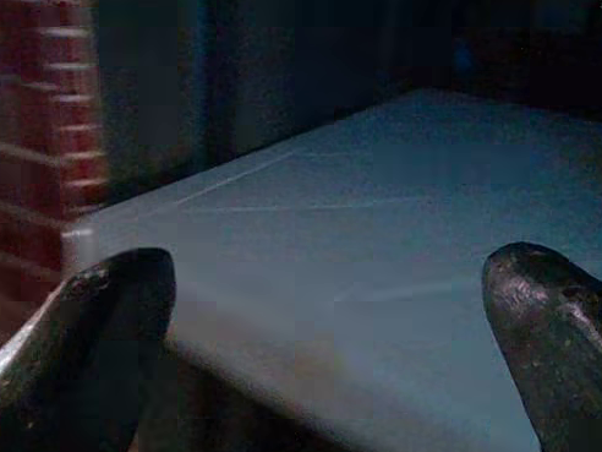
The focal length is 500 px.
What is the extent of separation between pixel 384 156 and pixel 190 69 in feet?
0.59

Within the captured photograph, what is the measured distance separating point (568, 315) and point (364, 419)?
150 mm

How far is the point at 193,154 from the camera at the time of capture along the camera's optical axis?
36.2cm

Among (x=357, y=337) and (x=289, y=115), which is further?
(x=289, y=115)

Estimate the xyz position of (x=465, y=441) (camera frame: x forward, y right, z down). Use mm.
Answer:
(184, 62, 81)

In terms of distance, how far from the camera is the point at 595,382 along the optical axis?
0.221 feet

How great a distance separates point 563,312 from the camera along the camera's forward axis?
0.07 meters

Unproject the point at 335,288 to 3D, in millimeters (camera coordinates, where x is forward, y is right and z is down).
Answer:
(242, 17, 31)

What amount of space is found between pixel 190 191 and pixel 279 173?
2.89 inches

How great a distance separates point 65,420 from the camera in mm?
61

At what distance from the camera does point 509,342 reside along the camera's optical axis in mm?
90

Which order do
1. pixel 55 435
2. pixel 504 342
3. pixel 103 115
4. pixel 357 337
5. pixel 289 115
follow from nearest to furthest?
pixel 55 435 < pixel 504 342 < pixel 357 337 < pixel 103 115 < pixel 289 115

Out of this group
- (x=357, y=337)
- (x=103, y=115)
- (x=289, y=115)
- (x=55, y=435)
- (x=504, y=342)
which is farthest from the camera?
(x=289, y=115)

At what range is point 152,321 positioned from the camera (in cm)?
8.5

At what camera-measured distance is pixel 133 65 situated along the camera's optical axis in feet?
0.96

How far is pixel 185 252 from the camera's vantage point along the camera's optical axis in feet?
0.84

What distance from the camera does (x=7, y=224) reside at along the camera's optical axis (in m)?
0.36

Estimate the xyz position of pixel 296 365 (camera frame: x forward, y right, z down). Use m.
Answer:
(0.219, -0.002, 0.062)

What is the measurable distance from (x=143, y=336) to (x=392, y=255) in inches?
8.22

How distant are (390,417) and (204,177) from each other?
205mm

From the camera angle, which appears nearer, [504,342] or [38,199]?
[504,342]

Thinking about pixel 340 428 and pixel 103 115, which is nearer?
pixel 340 428
